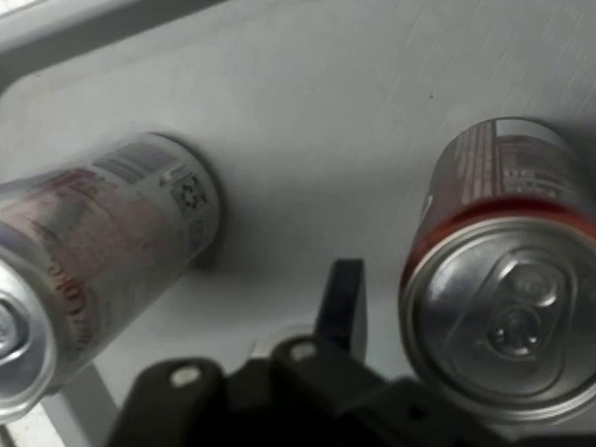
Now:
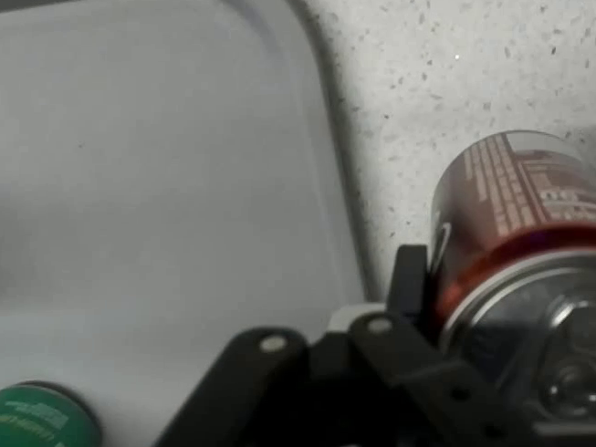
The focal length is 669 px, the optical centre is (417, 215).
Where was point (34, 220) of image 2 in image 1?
[378, 194]
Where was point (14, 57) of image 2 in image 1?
[361, 6]
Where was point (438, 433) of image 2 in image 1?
on the gripper
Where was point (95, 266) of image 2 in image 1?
hidden
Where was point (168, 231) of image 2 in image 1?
hidden
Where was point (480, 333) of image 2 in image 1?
moved
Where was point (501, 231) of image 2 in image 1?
moved
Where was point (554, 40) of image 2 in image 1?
out of view
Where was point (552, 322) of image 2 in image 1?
moved
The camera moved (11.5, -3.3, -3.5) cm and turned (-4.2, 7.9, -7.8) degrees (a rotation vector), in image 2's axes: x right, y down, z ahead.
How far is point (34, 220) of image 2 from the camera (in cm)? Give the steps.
Same point in image 1: (378, 194)
Lens distortion: small
With the camera's turn undone = (378, 194) rotated by (4.2, -7.9, 7.8) degrees = (291, 132)
Shift in x = 291 - 34 = 257 px
Pixels from centre = 291 - 417 = -126 px
Depth = (focal length · move right - pixels from centre · move ahead) / shift = (669 · 11.5 - (-126) · (-3.5)) / 257 = (7693.5 - 441) / 257 = 7252.5 / 257 = 28.2 cm
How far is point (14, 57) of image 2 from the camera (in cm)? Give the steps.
Same point in image 1: (361, 6)
Lens distortion: small
With the camera's turn undone = (361, 6) rotated by (4.2, -7.9, 7.8) degrees = (298, -66)
Shift in x = 298 - 14 = 284 px
Pixels from centre = 298 - 417 = -119 px
Depth = (focal length · move right - pixels from centre · move ahead) / shift = (669 · 11.5 - (-119) · (-3.5)) / 284 = (7693.5 - 416.5) / 284 = 7277 / 284 = 25.6 cm
